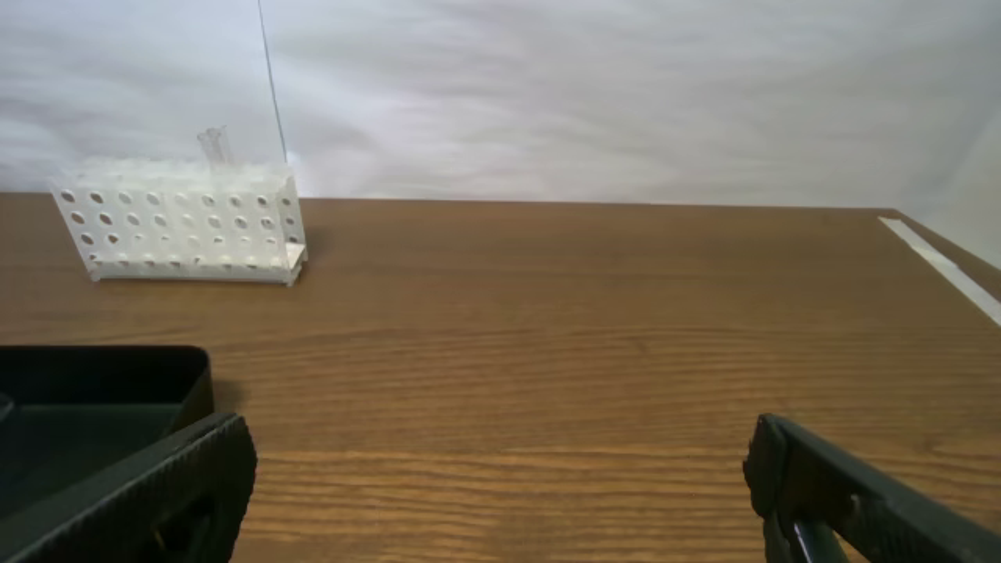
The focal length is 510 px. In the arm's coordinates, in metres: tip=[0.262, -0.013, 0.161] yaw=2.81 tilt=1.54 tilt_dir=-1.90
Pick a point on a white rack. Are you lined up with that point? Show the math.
White rack: pixel (172, 219)
Where the gripper would land if lowered vertically: below the picture
Gap right in the picture ~ -0.277 m
Gap up in the picture ~ 0.321 m
Picture right, in the arm's axes = (cos(yaw), sin(yaw)) = (cos(2.81), sin(2.81)) = (-0.946, 0.326)
Picture up, in the arm's axes = (-sin(yaw), cos(yaw)) = (-0.326, -0.946)
Move = gap right * picture right + gap up * picture up = -0.277 * (-0.946, 0.326) + 0.321 * (-0.326, -0.946) = (0.157, -0.394) m
Target = tip + move = (0.262, -0.013) + (0.157, -0.394) = (0.419, -0.407) m
Length of the move = sqrt(0.157**2 + (-0.394)**2) = 0.424 m
Lined up (within 0.02 m)? 0.424 >= 0.02, so no
